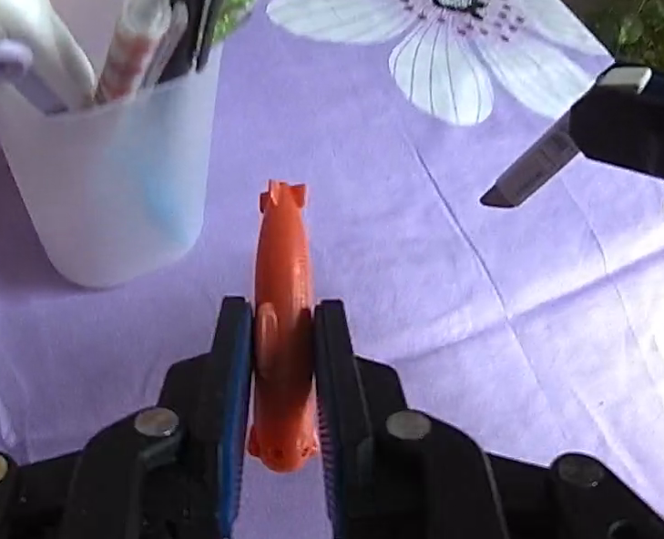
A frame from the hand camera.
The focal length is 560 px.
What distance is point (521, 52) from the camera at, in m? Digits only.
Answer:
0.329
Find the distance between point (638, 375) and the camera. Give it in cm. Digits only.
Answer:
22.9
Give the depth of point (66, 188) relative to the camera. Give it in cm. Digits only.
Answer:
14.2
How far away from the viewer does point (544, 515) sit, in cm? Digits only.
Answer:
7.2
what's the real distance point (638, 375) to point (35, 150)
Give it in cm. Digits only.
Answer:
25.4
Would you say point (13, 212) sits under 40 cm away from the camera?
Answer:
Yep.
